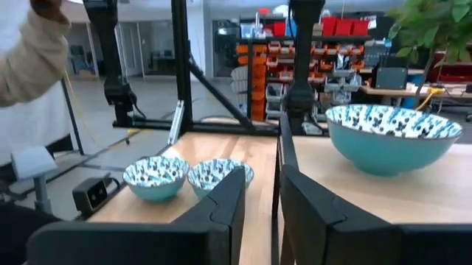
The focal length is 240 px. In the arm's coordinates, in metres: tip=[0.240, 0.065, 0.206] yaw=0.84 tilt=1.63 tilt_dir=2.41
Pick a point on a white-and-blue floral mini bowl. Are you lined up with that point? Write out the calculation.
White-and-blue floral mini bowl: at (209, 172)
Spot straight below the gripper: below the picture
Offset right in the picture ≈ -0.073 m
Offset up in the picture ≈ 0.338 m
Picture right, in the arm's axes = (cos(yaw), sin(yaw)) = (cos(0.84), sin(0.84)) = (0.667, 0.745)
Picture up, in the arm's axes = (-sin(yaw), cos(yaw)) = (-0.745, 0.667)
Move = offset right × picture right + offset up × picture up = -0.073 × (0.667, 0.745) + 0.338 × (-0.745, 0.667) = (-0.301, 0.171) m
Goal = tip + move = (0.240, 0.065) + (-0.301, 0.171) = (-0.061, 0.236) m
Length of the move = √((-0.301)² + 0.171²) = 0.346 m
Lined up (within 0.02 m)? 0.346 ≥ 0.02, so no
